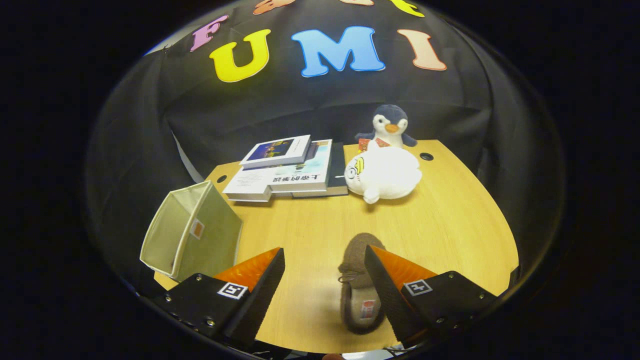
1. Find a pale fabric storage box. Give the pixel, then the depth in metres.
[192, 232], 0.219 m
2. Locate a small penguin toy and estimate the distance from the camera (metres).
[391, 125], 0.393 m
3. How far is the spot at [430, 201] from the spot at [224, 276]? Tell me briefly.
My estimate is 0.442 m.
